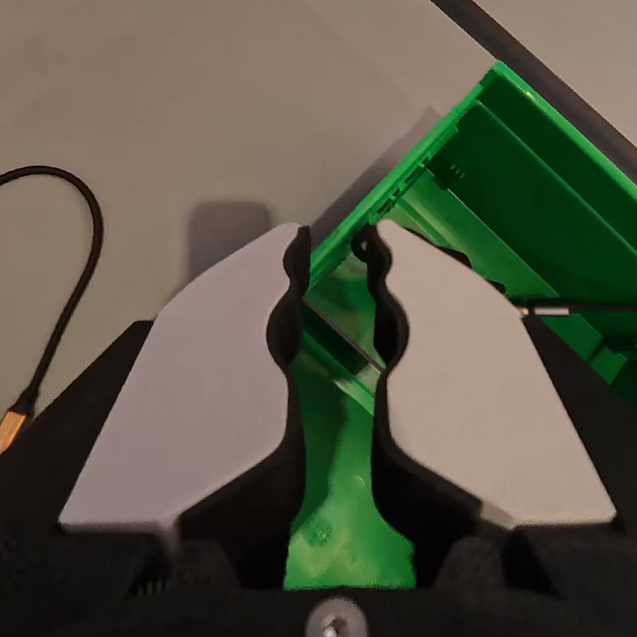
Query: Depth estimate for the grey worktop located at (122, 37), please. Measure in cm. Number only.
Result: 30.7
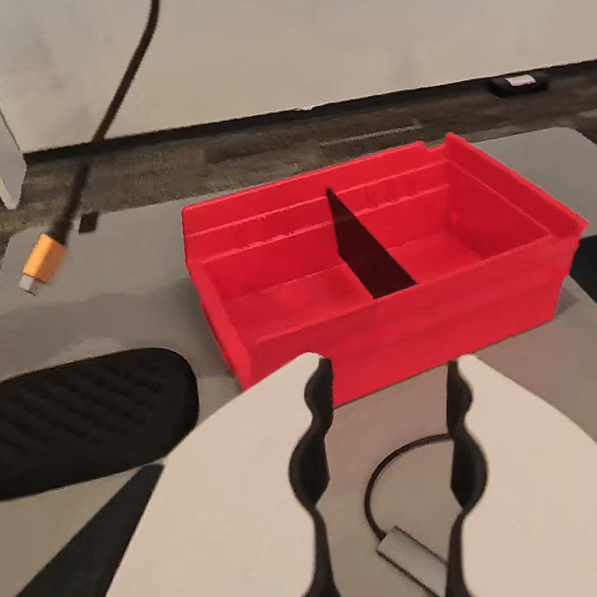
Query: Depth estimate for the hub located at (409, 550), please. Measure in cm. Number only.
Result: 34.4
